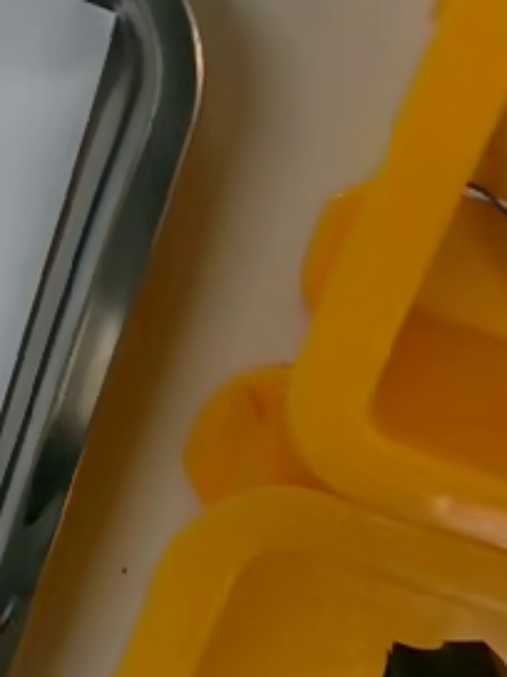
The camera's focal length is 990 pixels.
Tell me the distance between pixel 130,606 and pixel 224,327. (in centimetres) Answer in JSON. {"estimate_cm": 9.3}
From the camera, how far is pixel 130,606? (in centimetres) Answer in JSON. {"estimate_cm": 29.8}
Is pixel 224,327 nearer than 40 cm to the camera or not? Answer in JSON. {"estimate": true}
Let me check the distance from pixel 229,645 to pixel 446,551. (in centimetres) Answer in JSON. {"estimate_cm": 11.4}
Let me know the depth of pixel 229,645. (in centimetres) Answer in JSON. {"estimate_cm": 30.1}
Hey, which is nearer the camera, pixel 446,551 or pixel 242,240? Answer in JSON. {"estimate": "pixel 446,551"}
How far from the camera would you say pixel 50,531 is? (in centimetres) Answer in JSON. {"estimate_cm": 24.7}
